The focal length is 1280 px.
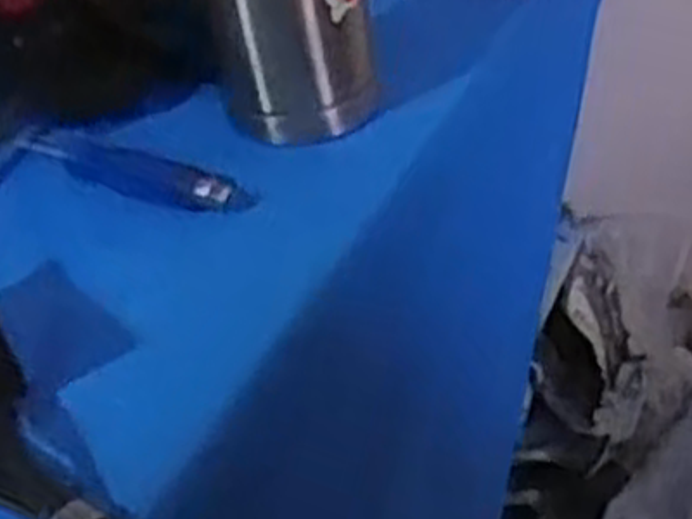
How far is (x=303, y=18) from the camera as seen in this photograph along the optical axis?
2.029ft

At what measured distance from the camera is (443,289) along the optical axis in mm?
735

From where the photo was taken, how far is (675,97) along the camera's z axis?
90.7 cm

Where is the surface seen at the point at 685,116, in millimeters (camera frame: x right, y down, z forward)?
(247, -105, 914)

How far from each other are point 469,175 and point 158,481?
0.266 meters

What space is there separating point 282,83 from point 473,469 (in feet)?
0.879

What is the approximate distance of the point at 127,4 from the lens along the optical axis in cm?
74.1

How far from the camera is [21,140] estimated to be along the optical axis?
2.187 feet

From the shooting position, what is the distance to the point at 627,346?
0.960m

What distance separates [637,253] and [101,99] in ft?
1.412

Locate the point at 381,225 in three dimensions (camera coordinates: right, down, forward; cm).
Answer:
(2.0, -1.8, 68.3)

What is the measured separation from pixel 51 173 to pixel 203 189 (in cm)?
8.7

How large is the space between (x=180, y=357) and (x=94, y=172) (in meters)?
0.111

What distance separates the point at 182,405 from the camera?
0.586 meters

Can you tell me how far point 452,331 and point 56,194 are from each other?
23.7 centimetres

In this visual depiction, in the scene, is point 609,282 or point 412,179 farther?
point 609,282

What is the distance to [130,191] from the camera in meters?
0.629

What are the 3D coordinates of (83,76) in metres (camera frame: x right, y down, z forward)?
(-0.145, -0.102, 0.763)

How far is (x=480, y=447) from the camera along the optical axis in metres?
0.772

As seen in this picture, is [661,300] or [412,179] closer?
[412,179]
